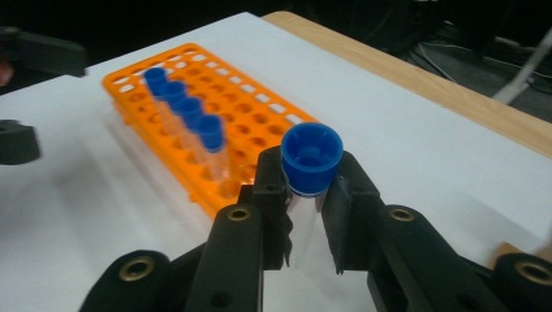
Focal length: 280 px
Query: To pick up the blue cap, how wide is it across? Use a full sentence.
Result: The width of the blue cap is 1.6 cm.
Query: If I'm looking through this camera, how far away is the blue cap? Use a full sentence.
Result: The estimated depth of the blue cap from the camera is 8.9 cm.
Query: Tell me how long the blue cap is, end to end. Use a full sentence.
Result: The object referred to as the blue cap is roughly 2.3 cm long.
